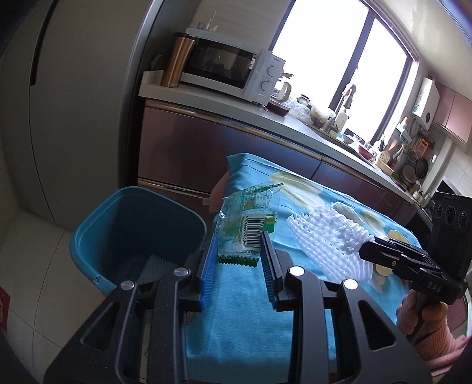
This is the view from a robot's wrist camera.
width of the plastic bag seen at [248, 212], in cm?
around 4.5 centimeters
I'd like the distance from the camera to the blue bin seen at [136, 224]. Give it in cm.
around 33.3 centimeters
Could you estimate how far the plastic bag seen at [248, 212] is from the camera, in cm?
around 13.6 centimeters
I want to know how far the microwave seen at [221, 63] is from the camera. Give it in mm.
around 602 millimeters
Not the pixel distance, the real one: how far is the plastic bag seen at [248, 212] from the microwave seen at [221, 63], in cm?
around 71.0 centimeters
